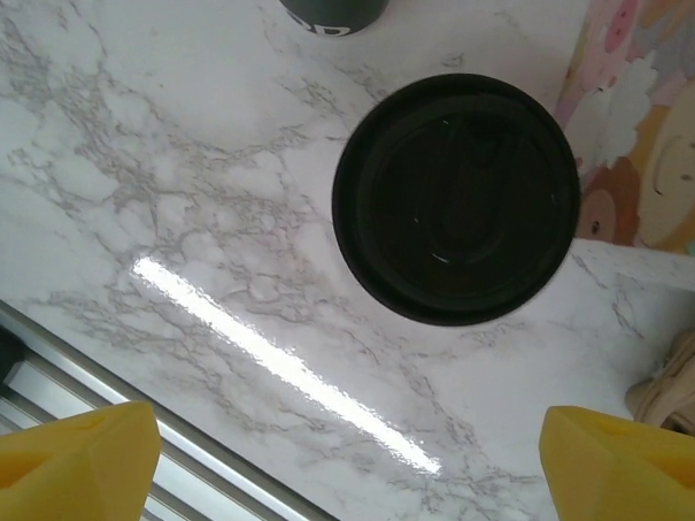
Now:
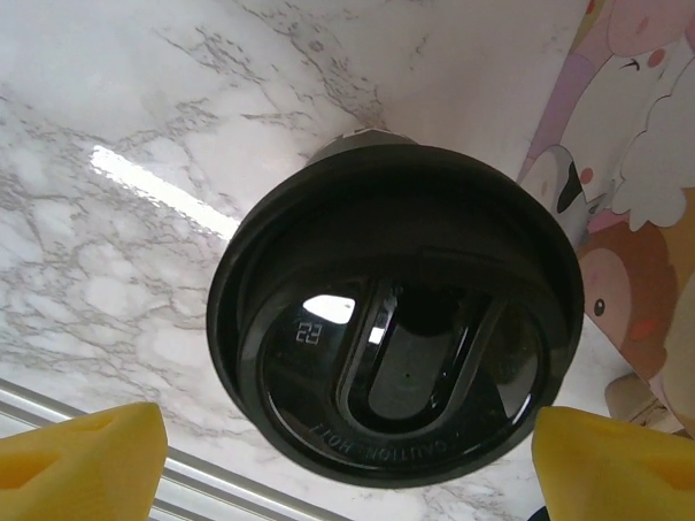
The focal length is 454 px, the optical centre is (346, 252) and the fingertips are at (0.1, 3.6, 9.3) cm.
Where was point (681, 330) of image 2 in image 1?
[645, 200]
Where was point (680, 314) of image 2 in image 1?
[643, 191]
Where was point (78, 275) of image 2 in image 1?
[178, 259]
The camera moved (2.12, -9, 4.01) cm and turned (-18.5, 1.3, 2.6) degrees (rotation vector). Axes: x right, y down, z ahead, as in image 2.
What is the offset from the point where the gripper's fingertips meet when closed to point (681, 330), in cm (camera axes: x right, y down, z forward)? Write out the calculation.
Match in image 1: (645, 200)
Lens distortion: small
Without the rotation = (645, 200) rotated by (18.5, -1.3, -2.6) degrees = (653, 27)
Shift in y = 27 - 330 = -303 px
Pixels from centre = 27 - 252 = -225 px
Depth = (focal length * move down - pixels from centre * move ahead) / shift = (454 * (-9) - (-225) * 4.01) / (-303) = (-4086 - (-902.25)) / (-303) = -3183.75 / (-303) = 10.5 cm
Right of the camera ≈ 7.9 cm
Down from the camera ≈ 1.8 cm
From the fingertips = (right, down, depth) - fingertips = (7.9, 1.8, 10.5) - (0.1, 3.6, 9.3) = (7.8, -1.8, 1.2) cm
Would the fingertips close on that exact spot? no
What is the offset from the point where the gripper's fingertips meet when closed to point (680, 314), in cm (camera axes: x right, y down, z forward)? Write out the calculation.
Match in image 1: (643, 191)
Lens distortion: small
Without the rotation = (643, 191) rotated by (18.5, -1.3, -2.6) degrees = (653, 16)
Shift in y = 16 - 314 = -298 px
Pixels from centre = 16 - 252 = -236 px
Depth = (focal length * move down - pixels from centre * move ahead) / shift = (454 * (-9) - (-236) * 4.01) / (-298) = (-4086 - (-946.36)) / (-298) = -3139.64 / (-298) = 10.5 cm
Right of the camera = (x - centre x) * depth / focal length = (680 - 346) * 10.5 / 454 = 7.7 cm
Down from the camera = (y - centre y) * depth / focal length = (314 - 252) * 10.5 / 454 = 1.4 cm
From the fingertips = (right, down, depth) - fingertips = (7.7, 1.4, 10.5) - (0.1, 3.6, 9.3) = (7.6, -2.2, 1.2) cm
Would the fingertips close on that exact spot? no
